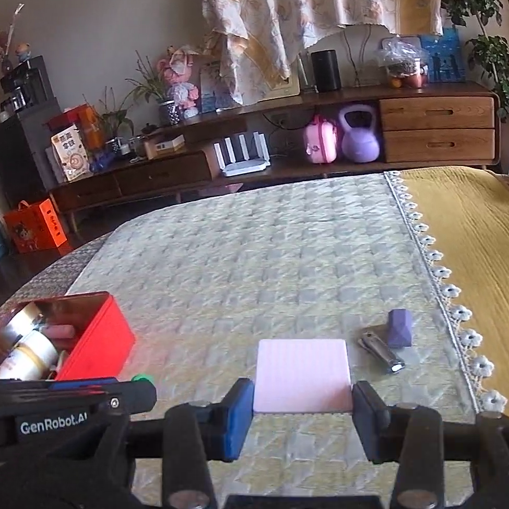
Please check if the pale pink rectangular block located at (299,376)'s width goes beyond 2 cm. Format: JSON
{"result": true}
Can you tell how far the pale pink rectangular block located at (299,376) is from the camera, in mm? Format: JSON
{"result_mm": 144}
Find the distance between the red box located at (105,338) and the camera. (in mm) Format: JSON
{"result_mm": 344}
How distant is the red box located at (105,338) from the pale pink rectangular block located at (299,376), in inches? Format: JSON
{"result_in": 10.9}
